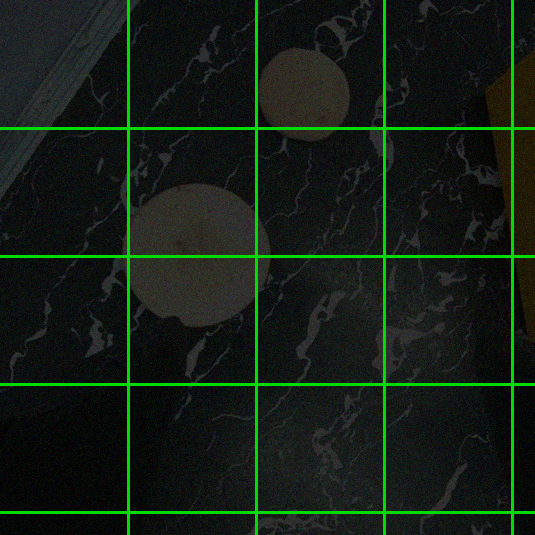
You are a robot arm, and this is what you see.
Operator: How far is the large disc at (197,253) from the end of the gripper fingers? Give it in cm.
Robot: 16.9 centimetres
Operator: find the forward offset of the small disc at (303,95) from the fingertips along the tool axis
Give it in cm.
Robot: 19.7 centimetres
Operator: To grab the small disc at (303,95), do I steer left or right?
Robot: Left
